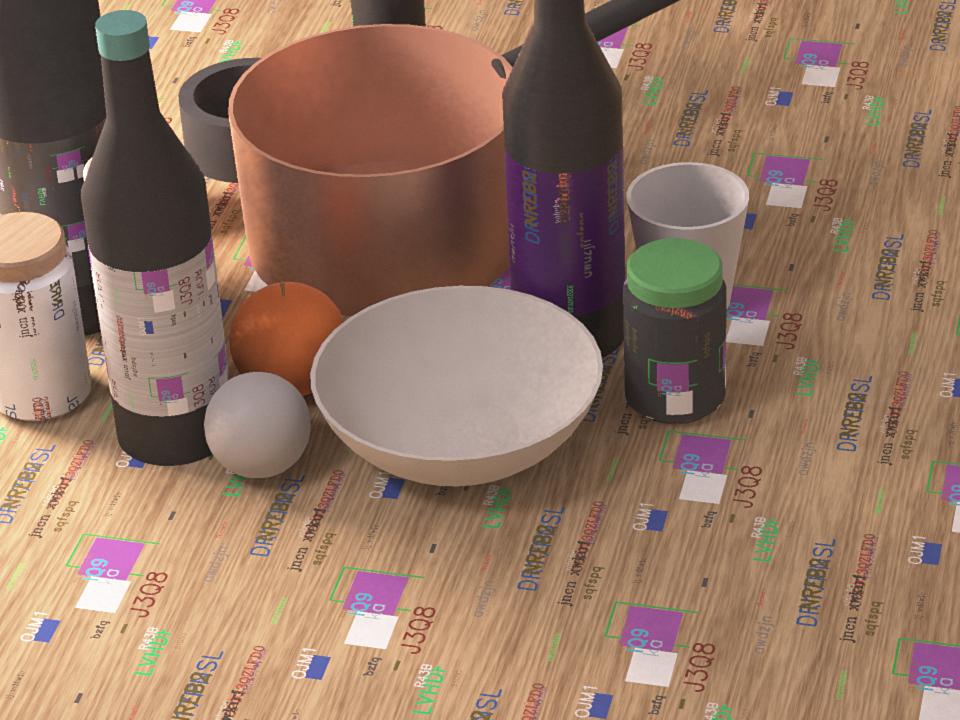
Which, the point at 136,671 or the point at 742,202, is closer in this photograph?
the point at 136,671

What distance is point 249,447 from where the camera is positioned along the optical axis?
1.769 m

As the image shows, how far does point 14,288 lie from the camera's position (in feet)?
5.909

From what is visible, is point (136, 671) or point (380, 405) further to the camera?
point (380, 405)

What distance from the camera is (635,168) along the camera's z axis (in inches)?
81.95

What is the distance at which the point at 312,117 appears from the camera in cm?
205.8

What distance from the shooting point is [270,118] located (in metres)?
2.029

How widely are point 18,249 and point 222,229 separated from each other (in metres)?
0.261

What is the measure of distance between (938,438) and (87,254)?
57.1cm

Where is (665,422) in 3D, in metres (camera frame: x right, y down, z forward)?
(0.118, 0.040, 1.831)

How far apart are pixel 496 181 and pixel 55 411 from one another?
33.2cm

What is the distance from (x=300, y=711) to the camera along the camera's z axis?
163.7 cm

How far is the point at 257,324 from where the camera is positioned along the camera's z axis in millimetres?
1837

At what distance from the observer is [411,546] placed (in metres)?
1.750

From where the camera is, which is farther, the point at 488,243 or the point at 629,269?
the point at 488,243

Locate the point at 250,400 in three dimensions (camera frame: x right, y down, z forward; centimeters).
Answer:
(-14.2, 2.5, 177.0)

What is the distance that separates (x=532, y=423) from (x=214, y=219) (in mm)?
342
